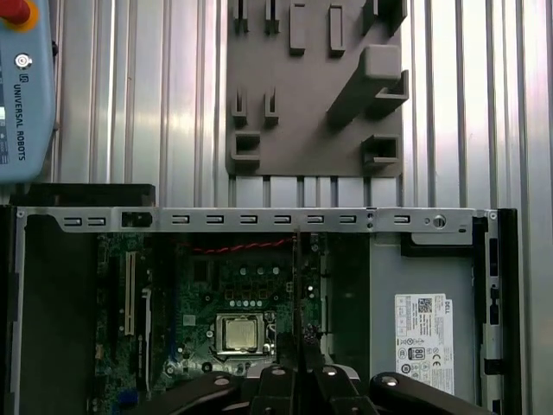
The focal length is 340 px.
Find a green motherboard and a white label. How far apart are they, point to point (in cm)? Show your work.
Green motherboard: pixel (193, 307), depth ≈ 37.2 cm
White label: pixel (423, 315), depth ≈ 24.3 cm
Gap across the image ≈ 19.9 cm
Depth gap = 37.2 - 24.3 = 12.9 cm
Distance = √(gap across the image² + depth gap²) = √(19.9² + 12.9²) = 23.7 cm
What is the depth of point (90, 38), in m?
0.391
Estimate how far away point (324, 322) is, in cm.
38.0
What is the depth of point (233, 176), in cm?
39.5
